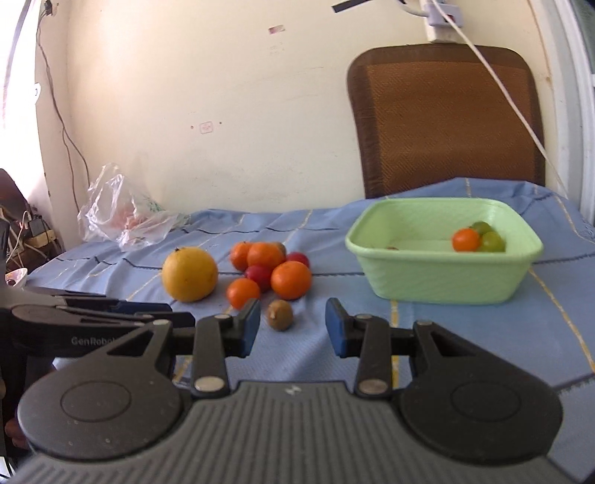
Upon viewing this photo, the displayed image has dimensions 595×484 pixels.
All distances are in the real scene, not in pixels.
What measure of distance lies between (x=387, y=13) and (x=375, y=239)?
16.82 inches

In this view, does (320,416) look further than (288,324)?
No

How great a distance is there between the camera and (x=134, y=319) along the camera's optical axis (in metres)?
0.153

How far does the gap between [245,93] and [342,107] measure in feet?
0.648

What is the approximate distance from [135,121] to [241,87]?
1.069ft

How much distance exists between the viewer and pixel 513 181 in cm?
38.6

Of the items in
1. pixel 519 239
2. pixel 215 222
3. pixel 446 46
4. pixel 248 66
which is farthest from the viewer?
pixel 215 222

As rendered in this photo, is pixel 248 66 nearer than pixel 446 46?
No

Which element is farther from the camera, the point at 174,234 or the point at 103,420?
the point at 174,234

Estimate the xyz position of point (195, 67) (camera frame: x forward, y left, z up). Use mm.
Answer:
(509, 213, 382)

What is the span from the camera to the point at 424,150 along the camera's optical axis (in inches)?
16.90

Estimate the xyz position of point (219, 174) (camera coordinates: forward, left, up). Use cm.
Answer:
(59.5, 15.8, 14.3)

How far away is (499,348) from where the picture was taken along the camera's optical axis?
5.53 inches

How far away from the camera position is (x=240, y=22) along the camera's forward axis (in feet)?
1.454

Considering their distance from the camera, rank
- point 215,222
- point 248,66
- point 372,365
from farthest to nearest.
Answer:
point 215,222 > point 248,66 > point 372,365

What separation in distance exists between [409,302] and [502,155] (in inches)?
15.41

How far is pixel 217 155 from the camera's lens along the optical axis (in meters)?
0.577

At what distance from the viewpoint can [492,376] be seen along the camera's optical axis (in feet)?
0.162

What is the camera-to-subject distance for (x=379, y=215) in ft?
1.070

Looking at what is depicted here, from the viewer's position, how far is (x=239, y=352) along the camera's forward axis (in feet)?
0.298

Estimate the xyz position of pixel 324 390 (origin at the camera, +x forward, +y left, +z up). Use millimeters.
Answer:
(55, -8, -34)

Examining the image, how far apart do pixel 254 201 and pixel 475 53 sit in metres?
0.541

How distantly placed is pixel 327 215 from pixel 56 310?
1.487ft
